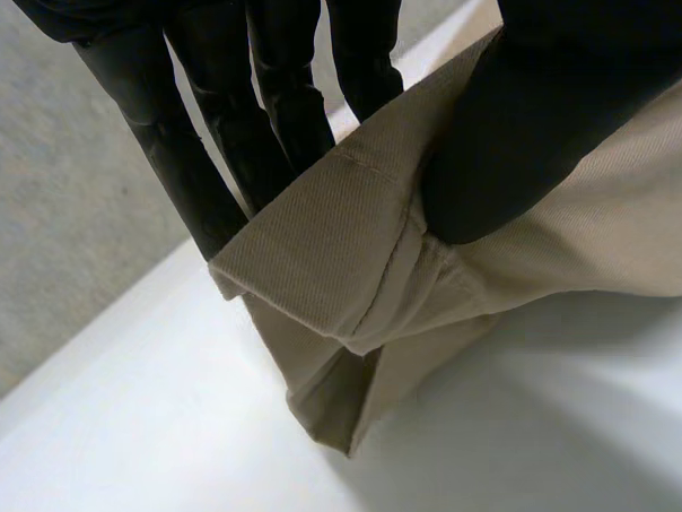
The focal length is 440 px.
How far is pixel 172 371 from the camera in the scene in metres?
0.32

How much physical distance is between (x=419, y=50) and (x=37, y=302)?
635 mm

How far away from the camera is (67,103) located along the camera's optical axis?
53.3 centimetres

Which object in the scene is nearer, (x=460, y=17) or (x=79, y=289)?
(x=79, y=289)

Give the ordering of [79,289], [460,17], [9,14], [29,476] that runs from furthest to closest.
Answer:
[460,17]
[79,289]
[9,14]
[29,476]

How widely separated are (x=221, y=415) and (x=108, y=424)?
13.0 cm

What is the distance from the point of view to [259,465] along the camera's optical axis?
0.20 m

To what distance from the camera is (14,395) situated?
550 mm

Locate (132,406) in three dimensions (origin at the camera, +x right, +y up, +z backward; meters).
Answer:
(-0.150, -0.108, -0.317)

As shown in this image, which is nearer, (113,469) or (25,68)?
(113,469)

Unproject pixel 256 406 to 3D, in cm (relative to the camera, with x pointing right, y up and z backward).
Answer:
(-4.4, -7.9, -23.2)

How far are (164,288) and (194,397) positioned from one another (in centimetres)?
26.2

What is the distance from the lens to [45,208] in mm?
547

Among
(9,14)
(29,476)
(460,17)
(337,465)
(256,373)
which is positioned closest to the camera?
(337,465)

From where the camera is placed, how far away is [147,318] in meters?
0.46

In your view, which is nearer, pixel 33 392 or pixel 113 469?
pixel 113 469

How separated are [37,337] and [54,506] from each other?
375mm

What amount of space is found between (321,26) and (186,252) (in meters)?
0.37

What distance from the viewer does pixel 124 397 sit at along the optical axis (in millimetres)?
338

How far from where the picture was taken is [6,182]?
1.721ft

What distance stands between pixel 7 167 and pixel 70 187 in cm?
6.6

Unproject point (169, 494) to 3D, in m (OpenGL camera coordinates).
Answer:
(-0.085, -0.119, -0.218)

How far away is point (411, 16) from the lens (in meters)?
0.69
